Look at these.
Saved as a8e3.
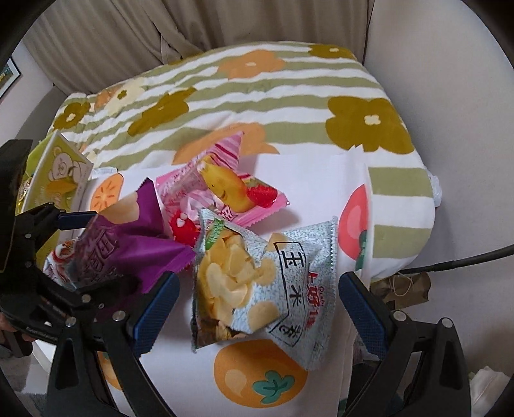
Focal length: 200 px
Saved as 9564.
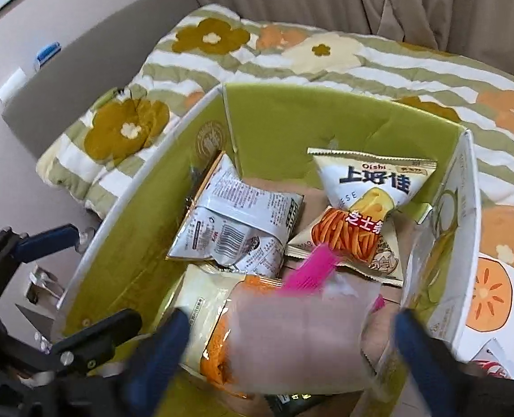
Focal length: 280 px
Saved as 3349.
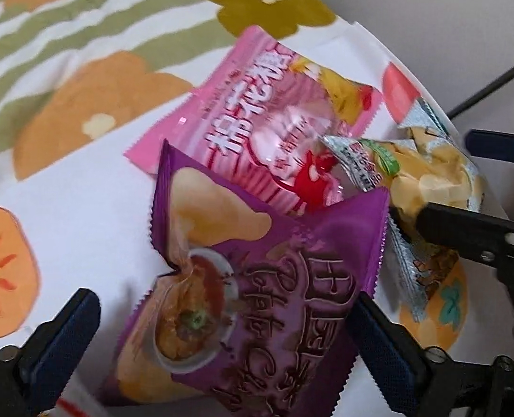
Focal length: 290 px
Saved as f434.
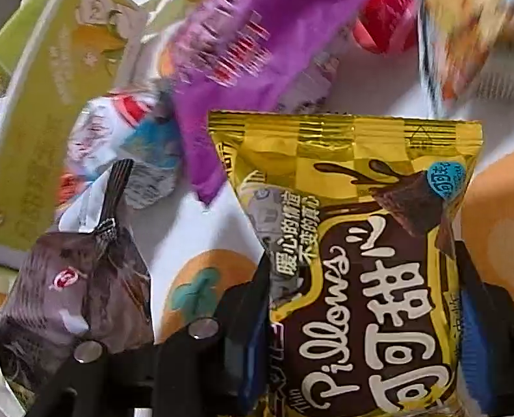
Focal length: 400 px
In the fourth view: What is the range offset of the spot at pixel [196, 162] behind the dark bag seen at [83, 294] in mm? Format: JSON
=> {"result_mm": 45}
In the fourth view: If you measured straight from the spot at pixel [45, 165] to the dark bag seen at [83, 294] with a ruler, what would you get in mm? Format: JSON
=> {"result_mm": 182}
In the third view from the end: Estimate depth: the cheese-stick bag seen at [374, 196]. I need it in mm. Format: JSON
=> {"result_mm": 197}
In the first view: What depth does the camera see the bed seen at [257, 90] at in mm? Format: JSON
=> {"result_mm": 552}
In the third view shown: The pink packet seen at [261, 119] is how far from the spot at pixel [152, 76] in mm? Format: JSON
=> {"result_mm": 342}
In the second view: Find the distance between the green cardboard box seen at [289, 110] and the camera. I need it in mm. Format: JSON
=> {"result_mm": 260}
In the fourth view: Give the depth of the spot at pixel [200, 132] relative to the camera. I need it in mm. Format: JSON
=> {"result_mm": 176}
